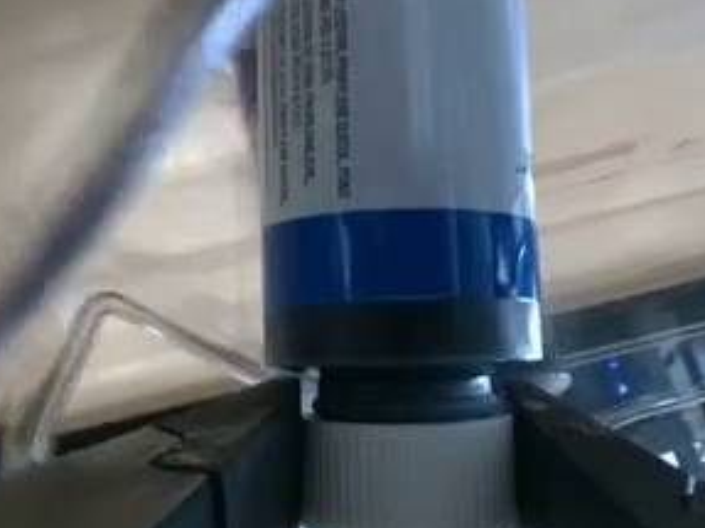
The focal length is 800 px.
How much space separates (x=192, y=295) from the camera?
10.84 inches

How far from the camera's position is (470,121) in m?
0.100

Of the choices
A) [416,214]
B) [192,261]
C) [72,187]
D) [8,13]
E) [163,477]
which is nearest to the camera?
[163,477]

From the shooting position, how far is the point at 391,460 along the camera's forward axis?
91 mm

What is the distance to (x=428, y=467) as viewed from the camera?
0.091 m

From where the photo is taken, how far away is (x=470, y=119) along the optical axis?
0.328 feet

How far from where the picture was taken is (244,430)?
81 mm

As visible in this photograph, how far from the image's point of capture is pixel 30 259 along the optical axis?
0.732 ft

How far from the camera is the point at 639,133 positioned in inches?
9.54

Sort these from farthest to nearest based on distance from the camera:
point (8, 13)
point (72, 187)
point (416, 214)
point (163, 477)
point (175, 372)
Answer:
1. point (175, 372)
2. point (72, 187)
3. point (8, 13)
4. point (416, 214)
5. point (163, 477)

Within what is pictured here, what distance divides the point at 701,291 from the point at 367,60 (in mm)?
315

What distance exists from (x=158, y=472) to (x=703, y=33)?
0.616ft

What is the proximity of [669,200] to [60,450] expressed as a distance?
30.4cm

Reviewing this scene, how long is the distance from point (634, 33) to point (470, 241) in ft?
0.411

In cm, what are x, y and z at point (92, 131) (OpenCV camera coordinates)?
(-6.0, -3.1, 18.4)

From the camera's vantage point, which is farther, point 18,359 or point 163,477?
point 18,359

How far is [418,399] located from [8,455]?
34.2 centimetres

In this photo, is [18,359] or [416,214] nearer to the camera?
[416,214]

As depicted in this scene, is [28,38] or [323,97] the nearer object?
[323,97]

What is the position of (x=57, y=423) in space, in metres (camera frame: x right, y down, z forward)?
(-0.135, 0.073, 0.361)

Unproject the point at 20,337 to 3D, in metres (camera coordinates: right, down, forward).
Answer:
(-0.112, 0.025, 0.265)

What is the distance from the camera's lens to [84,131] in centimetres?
18.3
